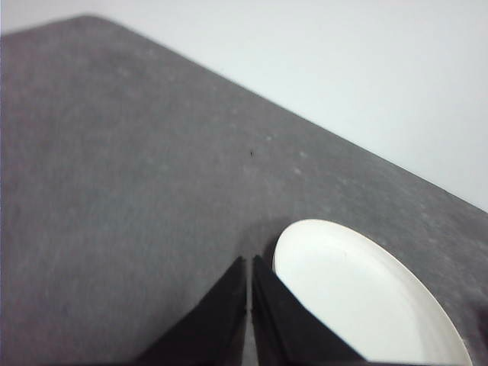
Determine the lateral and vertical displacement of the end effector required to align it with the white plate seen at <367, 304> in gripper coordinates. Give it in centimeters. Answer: 11.3 cm to the right / 15.8 cm down.
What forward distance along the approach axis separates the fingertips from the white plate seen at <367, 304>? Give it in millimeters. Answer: Approximately 171 mm.
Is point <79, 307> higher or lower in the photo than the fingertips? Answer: Lower.
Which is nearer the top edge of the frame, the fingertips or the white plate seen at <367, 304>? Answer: The fingertips.
